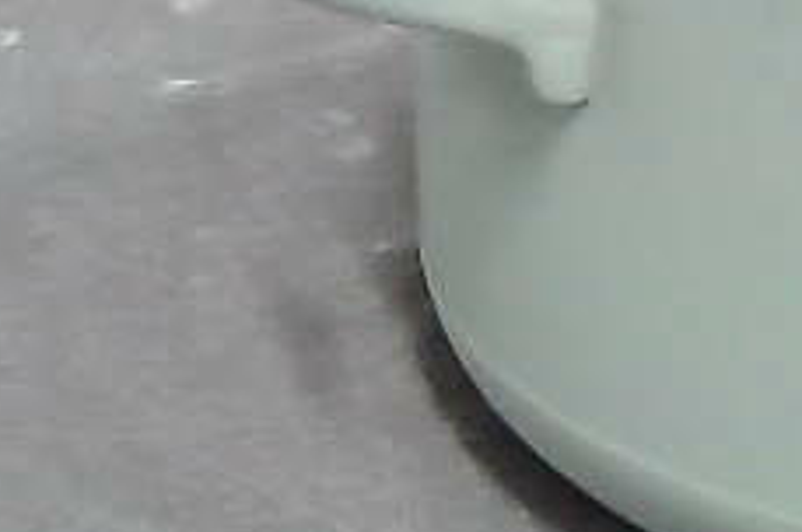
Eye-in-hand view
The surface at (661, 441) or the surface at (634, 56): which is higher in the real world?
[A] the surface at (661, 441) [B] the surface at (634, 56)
[B] the surface at (634, 56)
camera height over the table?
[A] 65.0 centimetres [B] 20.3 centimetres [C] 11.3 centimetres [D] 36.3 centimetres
[B] 20.3 centimetres
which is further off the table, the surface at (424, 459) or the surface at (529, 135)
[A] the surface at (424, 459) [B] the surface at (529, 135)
[B] the surface at (529, 135)
